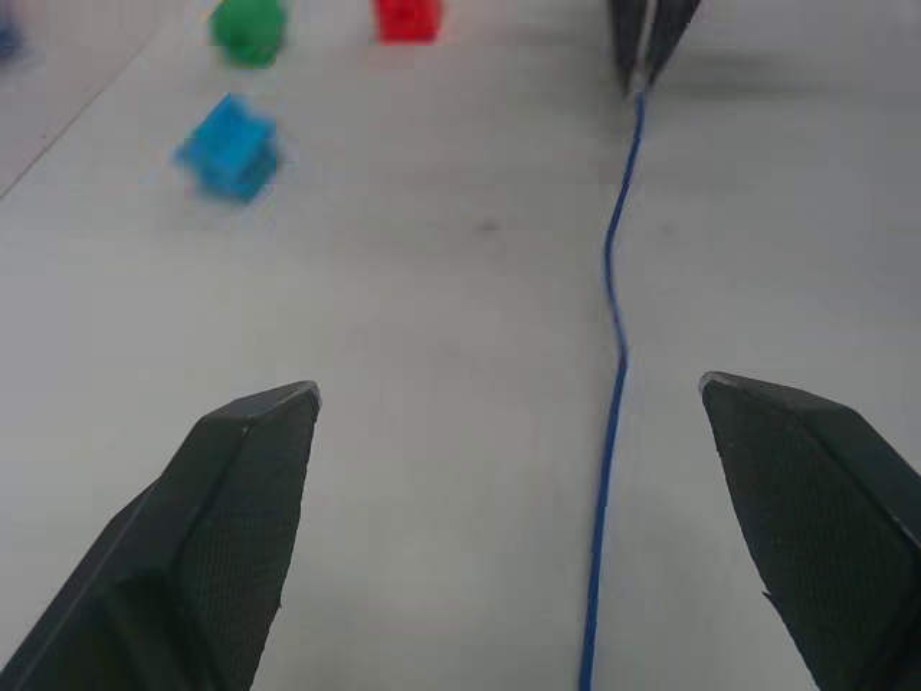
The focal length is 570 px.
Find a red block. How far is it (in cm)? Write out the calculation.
Position in the image: (405, 20)
Edge pixels: (379, 21), (439, 21)
Size in the image = 439 − 379 = 60 px
Real size ≈ 3.0 cm
Distance = focal length × real size ÷ size in the image = 570 × 3.0 ÷ 60 = 28.5 cm
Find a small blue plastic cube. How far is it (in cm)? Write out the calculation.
Position in the image: (232, 151)
Edge pixels: (202, 187), (263, 120)
Size in the image = √((263 − 202)² + (187 − 120)²) = 91 px
Real size ≈ 3.8 cm
Distance = focal length × real size ÷ size in the image = 570 × 3.8 ÷ 91 = 23.8 cm
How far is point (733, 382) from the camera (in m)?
0.093
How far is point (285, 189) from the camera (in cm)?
24.6
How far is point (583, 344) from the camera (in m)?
0.177
